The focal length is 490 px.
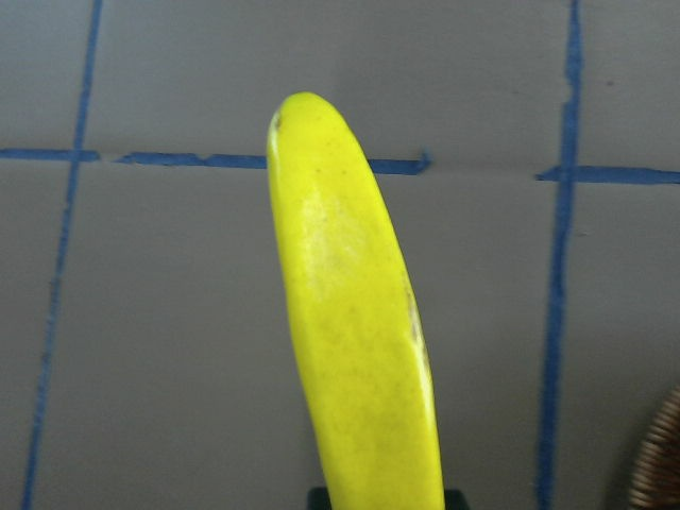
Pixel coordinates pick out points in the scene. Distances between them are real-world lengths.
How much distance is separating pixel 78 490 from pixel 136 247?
20.4 centimetres

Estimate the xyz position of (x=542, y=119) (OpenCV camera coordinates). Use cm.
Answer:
(12.9, -8.6, 31.5)

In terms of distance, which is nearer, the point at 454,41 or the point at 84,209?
the point at 454,41

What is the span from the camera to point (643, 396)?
0.925ft

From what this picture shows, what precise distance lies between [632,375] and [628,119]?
0.154 metres

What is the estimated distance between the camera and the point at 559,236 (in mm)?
305

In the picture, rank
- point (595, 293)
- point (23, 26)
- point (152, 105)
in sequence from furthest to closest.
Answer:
point (23, 26), point (152, 105), point (595, 293)

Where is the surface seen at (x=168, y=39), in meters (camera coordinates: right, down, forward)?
(-0.146, -0.181, 0.415)

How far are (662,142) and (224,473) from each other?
36.4 centimetres

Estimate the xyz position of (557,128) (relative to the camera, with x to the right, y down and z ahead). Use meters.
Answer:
(0.137, -0.080, 0.312)

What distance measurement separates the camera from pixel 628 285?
291mm

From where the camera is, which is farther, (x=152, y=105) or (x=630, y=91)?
(x=152, y=105)

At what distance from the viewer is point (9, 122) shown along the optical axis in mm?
465

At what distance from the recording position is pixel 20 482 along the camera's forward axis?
1.371 ft

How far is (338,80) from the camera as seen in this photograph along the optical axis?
0.362 metres

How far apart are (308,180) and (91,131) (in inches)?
14.33

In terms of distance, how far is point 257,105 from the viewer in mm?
382

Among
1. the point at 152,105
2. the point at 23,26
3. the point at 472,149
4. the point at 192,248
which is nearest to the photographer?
the point at 472,149

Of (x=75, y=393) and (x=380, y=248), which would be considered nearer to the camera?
(x=380, y=248)

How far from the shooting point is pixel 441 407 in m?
0.317

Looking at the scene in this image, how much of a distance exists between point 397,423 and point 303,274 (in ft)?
0.152

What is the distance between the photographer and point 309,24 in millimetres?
374

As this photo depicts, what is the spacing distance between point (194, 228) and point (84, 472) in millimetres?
219
